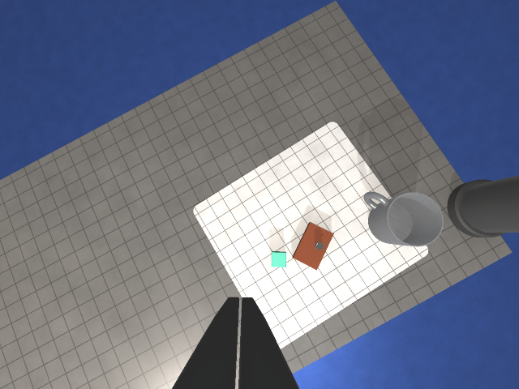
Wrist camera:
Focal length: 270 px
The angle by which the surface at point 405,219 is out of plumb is 90°.
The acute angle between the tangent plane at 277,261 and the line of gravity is 90°.
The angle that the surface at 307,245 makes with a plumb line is 90°.
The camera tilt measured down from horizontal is 81°.
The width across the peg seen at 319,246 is 11 millimeters.
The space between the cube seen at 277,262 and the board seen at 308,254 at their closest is 10 millimeters.
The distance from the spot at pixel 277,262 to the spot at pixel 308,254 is 50 millimeters.
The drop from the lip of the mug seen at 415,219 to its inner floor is 75 millimeters.
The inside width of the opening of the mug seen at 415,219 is 69 millimeters.
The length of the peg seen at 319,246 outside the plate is 13 millimeters.
